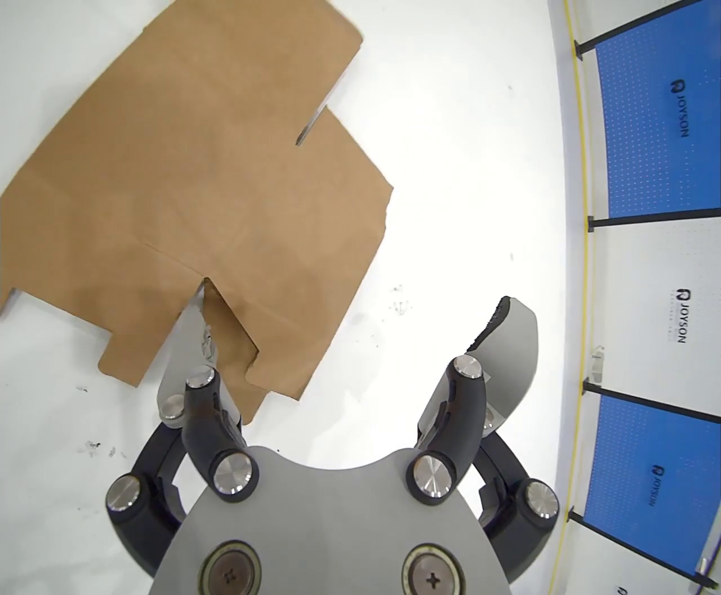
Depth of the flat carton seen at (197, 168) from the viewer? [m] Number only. 0.131
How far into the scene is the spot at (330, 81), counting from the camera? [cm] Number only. 16.0
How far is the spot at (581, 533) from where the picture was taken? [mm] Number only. 2350
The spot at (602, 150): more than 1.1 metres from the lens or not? yes
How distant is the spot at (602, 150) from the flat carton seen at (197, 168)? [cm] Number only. 299.5
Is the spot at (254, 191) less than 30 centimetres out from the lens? yes
